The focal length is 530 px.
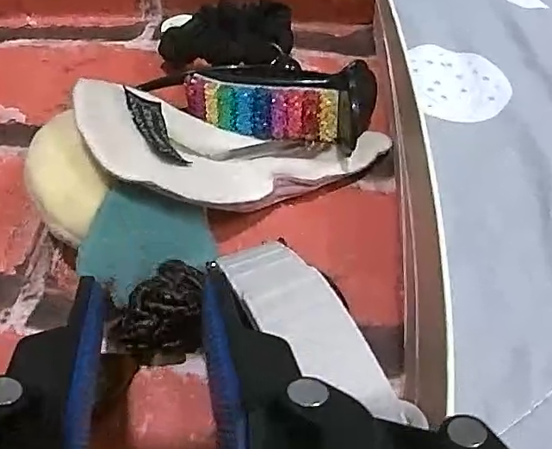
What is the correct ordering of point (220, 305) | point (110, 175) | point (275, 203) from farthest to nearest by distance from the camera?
point (275, 203)
point (110, 175)
point (220, 305)

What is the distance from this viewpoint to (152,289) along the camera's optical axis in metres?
0.14

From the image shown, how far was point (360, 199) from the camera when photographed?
18.9 centimetres

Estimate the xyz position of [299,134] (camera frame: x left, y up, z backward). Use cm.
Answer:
(-0.8, 3.1, -18.4)

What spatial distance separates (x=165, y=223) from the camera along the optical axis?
0.15 meters

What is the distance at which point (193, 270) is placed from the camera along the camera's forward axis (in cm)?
14.6

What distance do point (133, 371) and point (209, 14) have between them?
17.1 centimetres

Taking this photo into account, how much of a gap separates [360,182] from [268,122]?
1.61 inches

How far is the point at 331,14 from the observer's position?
254mm

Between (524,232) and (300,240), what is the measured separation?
83mm

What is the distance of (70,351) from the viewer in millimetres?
87

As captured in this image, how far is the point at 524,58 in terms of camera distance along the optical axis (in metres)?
0.25

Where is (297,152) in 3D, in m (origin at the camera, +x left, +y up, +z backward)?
(-0.008, 0.025, -0.184)

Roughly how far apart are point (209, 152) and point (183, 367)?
70 mm

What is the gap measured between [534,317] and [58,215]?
0.15 metres

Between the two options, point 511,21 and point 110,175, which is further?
point 511,21

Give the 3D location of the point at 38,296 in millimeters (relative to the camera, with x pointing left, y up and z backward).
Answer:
(74, -25, -157)

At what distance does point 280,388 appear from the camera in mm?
86

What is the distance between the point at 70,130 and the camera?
14.6 centimetres

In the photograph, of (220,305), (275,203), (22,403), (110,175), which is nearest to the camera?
(22,403)

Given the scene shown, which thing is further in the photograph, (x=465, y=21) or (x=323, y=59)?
(x=465, y=21)

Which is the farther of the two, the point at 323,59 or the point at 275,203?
the point at 323,59

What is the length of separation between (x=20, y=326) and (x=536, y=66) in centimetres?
25.8
